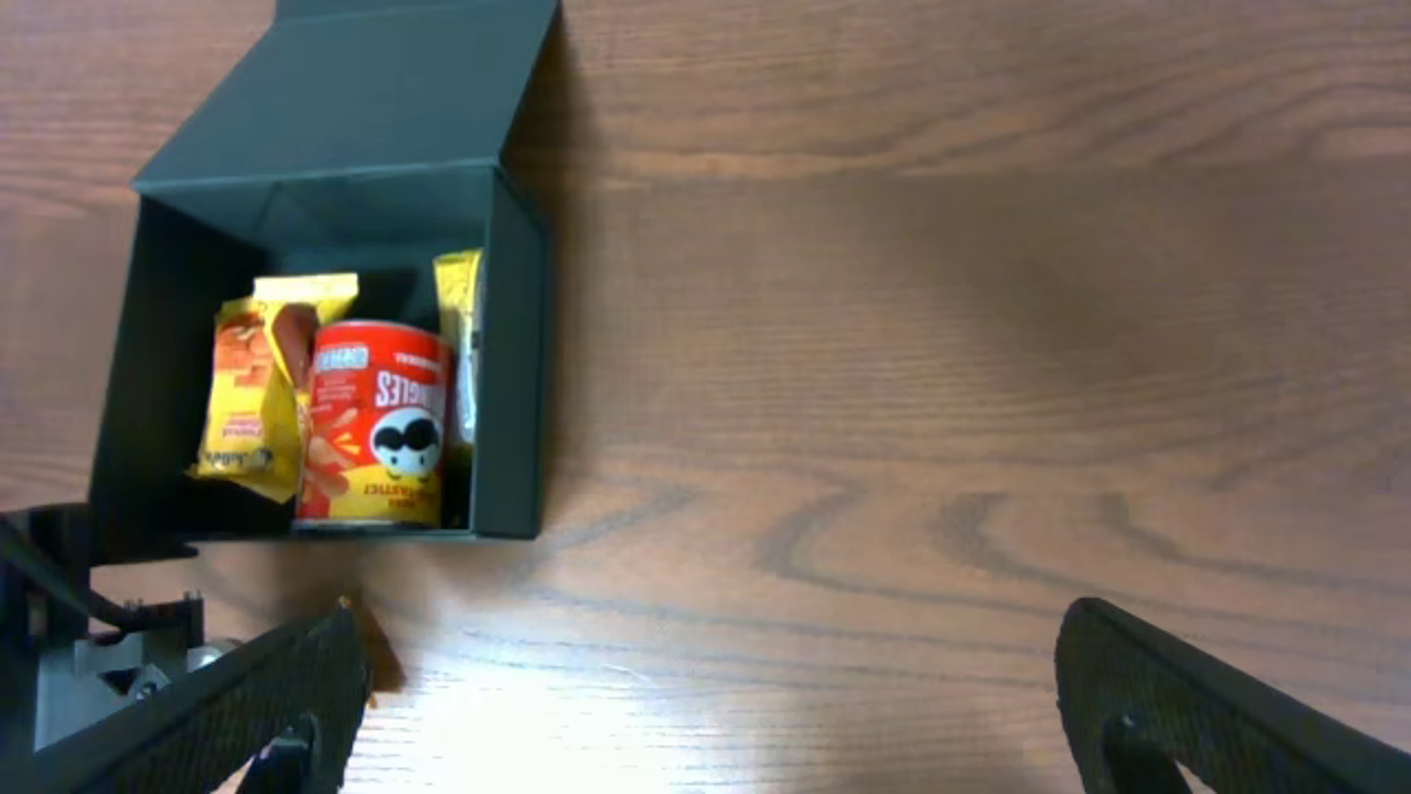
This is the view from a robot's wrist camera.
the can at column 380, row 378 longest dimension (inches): 4
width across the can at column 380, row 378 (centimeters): 6
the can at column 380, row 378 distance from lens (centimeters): 35
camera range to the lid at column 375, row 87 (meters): 0.38
